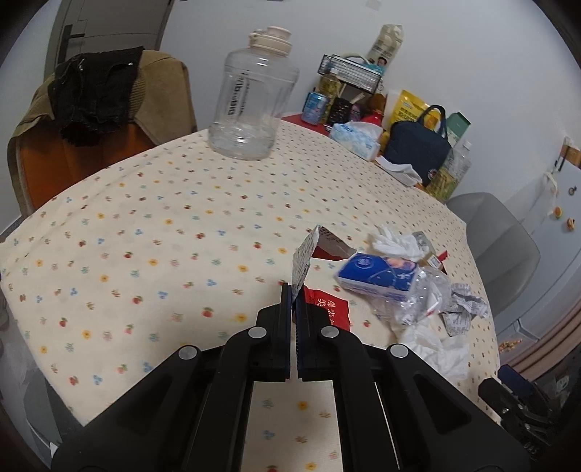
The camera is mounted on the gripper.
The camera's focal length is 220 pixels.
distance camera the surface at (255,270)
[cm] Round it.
20 centimetres.
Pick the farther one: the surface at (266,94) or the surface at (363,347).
The surface at (266,94).
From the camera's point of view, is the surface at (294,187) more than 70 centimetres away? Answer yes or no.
No.
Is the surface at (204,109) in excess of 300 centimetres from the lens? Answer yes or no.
No.
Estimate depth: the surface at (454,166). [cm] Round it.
53 centimetres.
